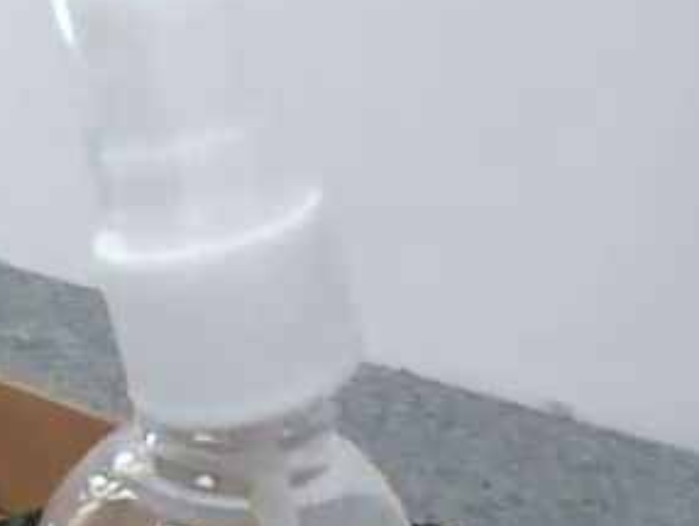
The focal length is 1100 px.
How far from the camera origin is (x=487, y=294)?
503mm

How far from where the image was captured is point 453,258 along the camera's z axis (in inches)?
19.72

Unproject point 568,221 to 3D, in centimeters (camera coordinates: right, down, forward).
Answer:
(9.2, -1.7, 48.1)

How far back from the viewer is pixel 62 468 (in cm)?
36.2

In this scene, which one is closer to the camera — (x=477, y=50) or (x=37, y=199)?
(x=477, y=50)

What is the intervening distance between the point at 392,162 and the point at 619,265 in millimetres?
106

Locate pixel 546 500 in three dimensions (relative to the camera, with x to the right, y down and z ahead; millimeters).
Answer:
(78, 95, 446)

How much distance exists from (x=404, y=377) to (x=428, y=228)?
0.236 feet

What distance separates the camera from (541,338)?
19.83 inches

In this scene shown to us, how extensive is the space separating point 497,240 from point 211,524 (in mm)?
405

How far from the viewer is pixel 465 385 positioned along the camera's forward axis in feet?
1.710

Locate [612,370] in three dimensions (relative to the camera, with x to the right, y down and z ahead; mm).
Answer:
(115, 48, 501)

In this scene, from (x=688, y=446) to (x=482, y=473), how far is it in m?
0.105

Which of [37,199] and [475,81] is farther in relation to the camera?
[37,199]

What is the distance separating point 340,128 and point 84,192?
13.8 centimetres

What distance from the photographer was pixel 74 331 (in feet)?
1.676

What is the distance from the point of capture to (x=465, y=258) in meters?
0.499

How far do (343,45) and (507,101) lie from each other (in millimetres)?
73

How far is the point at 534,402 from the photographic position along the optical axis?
51.5cm

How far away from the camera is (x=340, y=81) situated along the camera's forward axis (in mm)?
484
